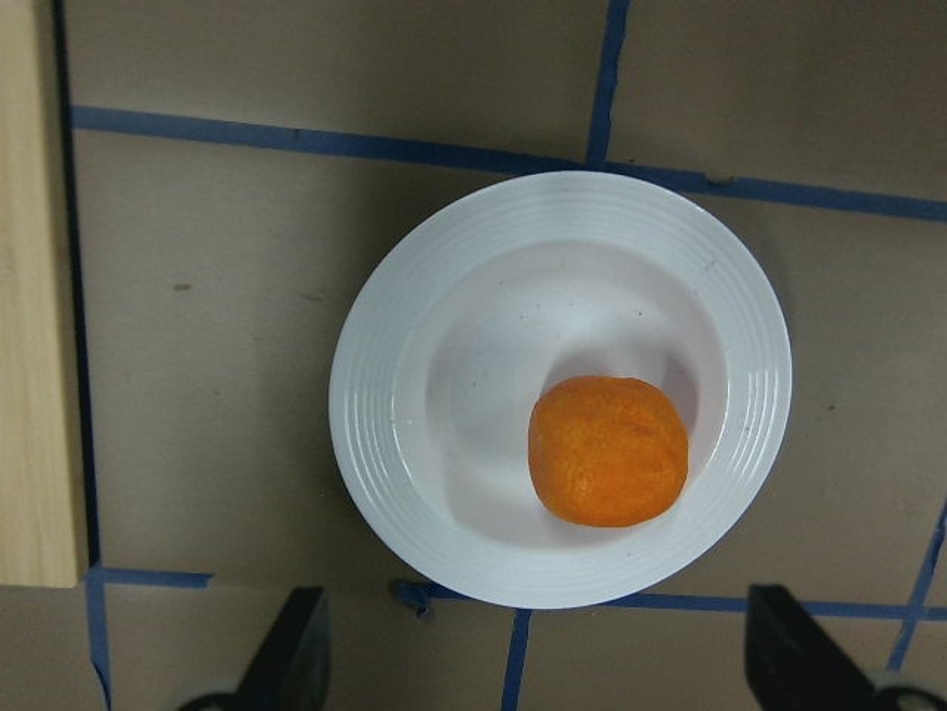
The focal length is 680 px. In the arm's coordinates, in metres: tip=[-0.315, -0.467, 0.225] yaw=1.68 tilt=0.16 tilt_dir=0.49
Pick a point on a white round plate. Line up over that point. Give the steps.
White round plate: pixel (551, 277)
Spot straight below the gripper: (476, 364)
Offset right in the image: about 0.038 m
Offset up in the image: about 0.047 m
Image right, in the arm's axes = (cos(yaw), sin(yaw)) = (cos(1.68), sin(1.68)) = (-0.109, 0.994)
Image up, in the arm's axes = (-sin(yaw), cos(yaw)) = (-0.994, -0.109)
Move = offset right * image right + offset up * image up = 0.038 * (-0.109, 0.994) + 0.047 * (-0.994, -0.109) = (-0.051, 0.033) m
New position = tip + move = (-0.315, -0.467) + (-0.051, 0.033) = (-0.366, -0.434) m
Length of the move = sqrt((-0.051)^2 + 0.033^2) = 0.061 m
Already lined up (within 0.02 m)? 0.061 >= 0.02, so no
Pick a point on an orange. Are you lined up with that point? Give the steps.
Orange: pixel (607, 436)
Spot straight below the gripper: (476, 364)
Offset right in the image: about 0.060 m
Offset up in the image: about -0.024 m
Image right, in the arm's axes = (cos(yaw), sin(yaw)) = (cos(1.68), sin(1.68)) = (-0.109, 0.994)
Image up, in the arm's axes = (-sin(yaw), cos(yaw)) = (-0.994, -0.109)
Move = offset right * image right + offset up * image up = 0.060 * (-0.109, 0.994) + (-0.024) * (-0.994, -0.109) = (0.017, 0.062) m
New position = tip + move = (-0.315, -0.467) + (0.017, 0.062) = (-0.298, -0.405) m
Length of the move = sqrt(0.017^2 + 0.062^2) = 0.064 m
Lined up (within 0.02 m)? 0.064 >= 0.02, so no
